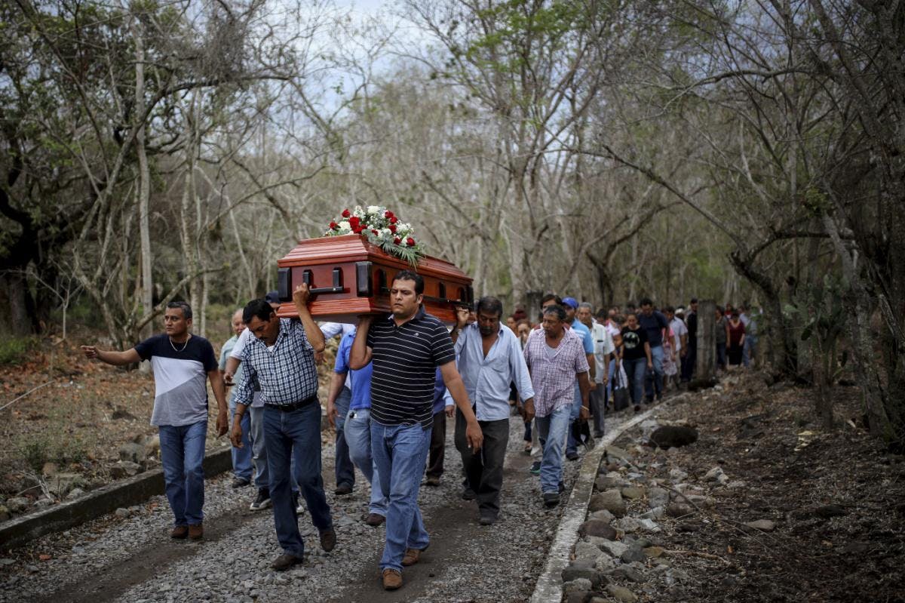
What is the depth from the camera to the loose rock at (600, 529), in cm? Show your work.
Edge pixels: (581, 526), (617, 532)
Actual size parallel to the image plane ≈ 28.4 cm
Size in pixels = √((617 − 581)² + (532 − 526)²) = 36 px
Focal length ≈ 800 px
Depth = focal length × actual size / size in pixels = 800 × 28.4 / 36 = 631.1 cm
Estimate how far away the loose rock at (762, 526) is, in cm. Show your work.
Edge pixels: (745, 523), (775, 526)
Actual size parallel to the image plane ≈ 24.0 cm
Size in pixels = √((775 − 745)² + (526 − 523)²) = 30 px
Depth = focal length × actual size / size in pixels = 800 × 24.0 / 30 = 640.0 cm
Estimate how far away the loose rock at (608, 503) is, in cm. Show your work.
Edge pixels: (589, 505), (626, 505)
Actual size parallel to the image plane ≈ 33.1 cm
Size in pixels = 626 − 589 = 37 px
Depth = focal length × actual size / size in pixels = 800 × 33.1 / 37 = 715.7 cm
